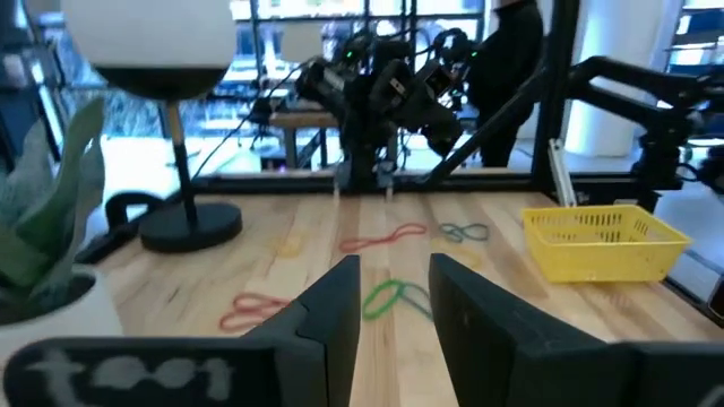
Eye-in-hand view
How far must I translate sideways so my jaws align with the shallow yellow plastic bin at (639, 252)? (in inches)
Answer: Right 11.6 inches
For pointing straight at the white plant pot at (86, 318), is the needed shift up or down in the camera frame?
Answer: Down
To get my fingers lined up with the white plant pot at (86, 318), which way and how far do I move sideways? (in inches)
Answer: Left 9.5 inches
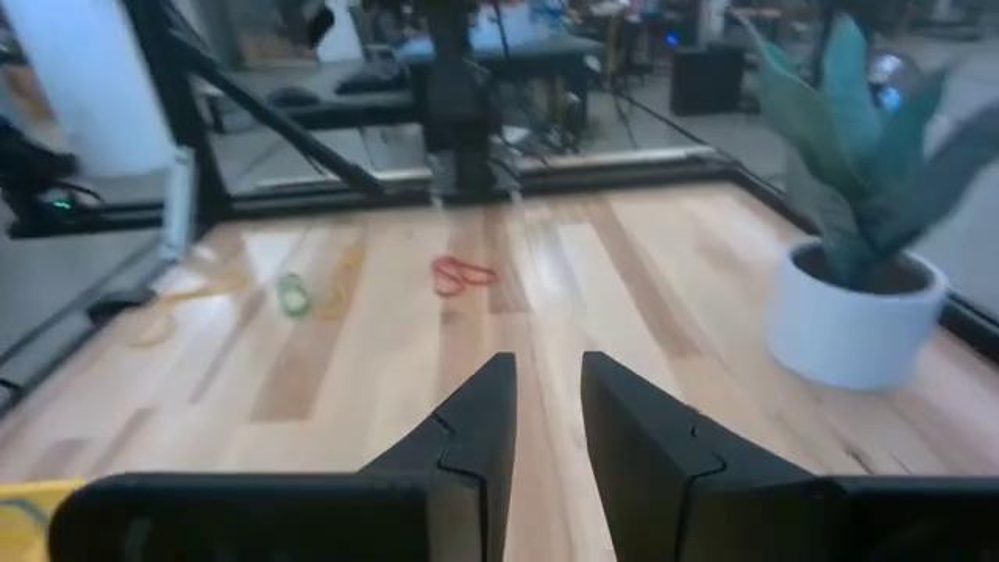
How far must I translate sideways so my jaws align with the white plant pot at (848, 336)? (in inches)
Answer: Right 8.6 inches
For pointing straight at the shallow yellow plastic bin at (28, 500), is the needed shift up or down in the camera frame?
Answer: Down
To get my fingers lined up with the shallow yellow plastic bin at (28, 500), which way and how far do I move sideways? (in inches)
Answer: Left 9.4 inches
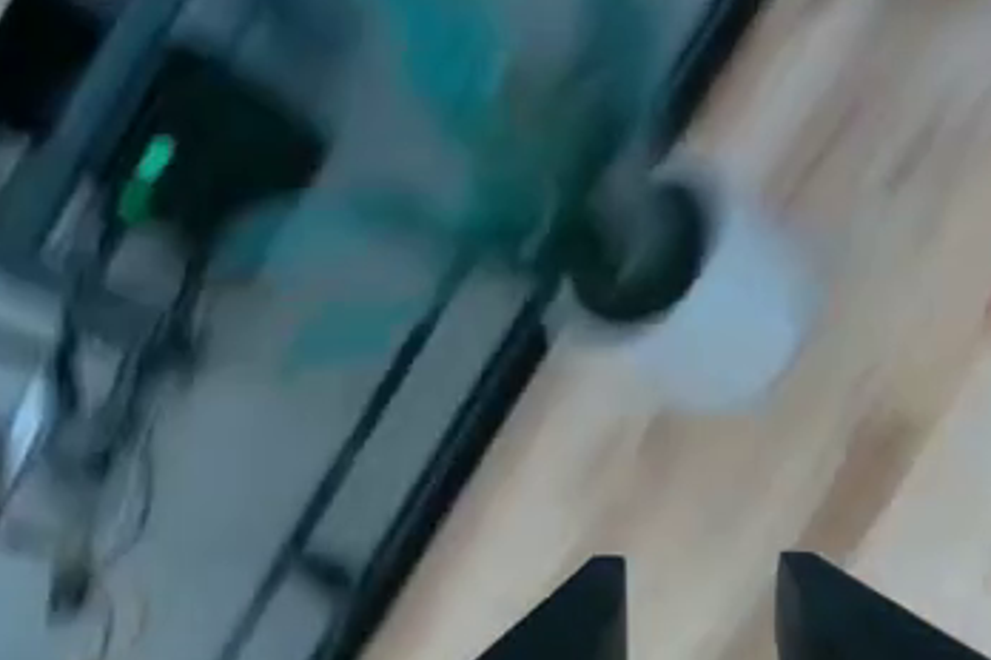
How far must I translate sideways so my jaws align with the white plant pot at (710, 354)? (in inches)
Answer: Right 1.1 inches
